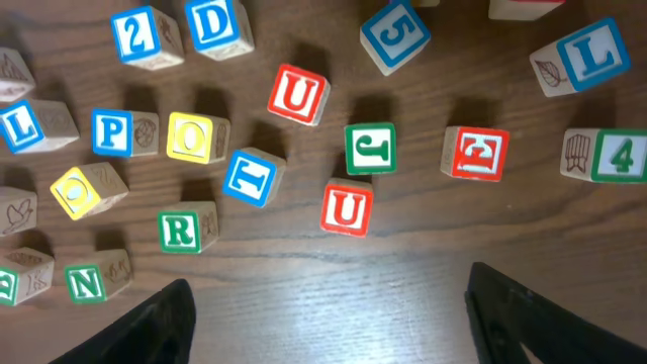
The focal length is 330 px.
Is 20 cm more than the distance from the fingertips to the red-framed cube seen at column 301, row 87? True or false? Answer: True
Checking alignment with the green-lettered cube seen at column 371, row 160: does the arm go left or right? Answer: right
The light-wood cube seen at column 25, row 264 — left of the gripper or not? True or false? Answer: True
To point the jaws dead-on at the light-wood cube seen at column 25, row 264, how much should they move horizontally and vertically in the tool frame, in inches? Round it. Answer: Go 9 in left and 4 in down.
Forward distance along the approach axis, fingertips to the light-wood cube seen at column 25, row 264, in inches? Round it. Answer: Still 5 in.
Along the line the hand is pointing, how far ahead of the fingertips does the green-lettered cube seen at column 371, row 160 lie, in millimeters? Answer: 117 mm in the pointing direction.
